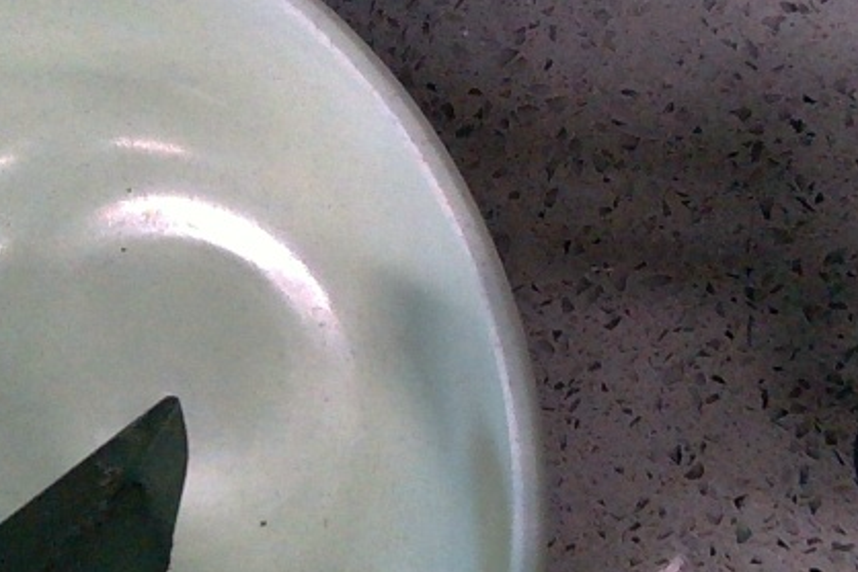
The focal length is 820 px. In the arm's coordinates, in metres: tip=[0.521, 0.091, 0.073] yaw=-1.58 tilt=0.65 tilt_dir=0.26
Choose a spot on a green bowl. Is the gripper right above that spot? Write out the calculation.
Green bowl: pixel (101, 175)
Spot straight below the gripper: (502, 420)
Error right in the image ≈ -0.071 m
Error up in the image ≈ 0.035 m
Image right, in the arm's axes = (cos(yaw), sin(yaw)) = (cos(-1.58), sin(-1.58)) = (-0.009, -1.000)
Image up, in the arm's axes = (-sin(yaw), cos(yaw)) = (1.000, -0.009)
Move = error right * image right + error up * image up = -0.071 * (-0.009, -1.000) + 0.035 * (1.000, -0.009) = (0.036, 0.071) m
New position = tip + move = (0.521, 0.091) + (0.036, 0.071) = (0.557, 0.162) m
Length of the move = sqrt(0.036^2 + 0.071^2) = 0.080 m
Lined up (within 0.02 m)? 0.080 >= 0.02, so no
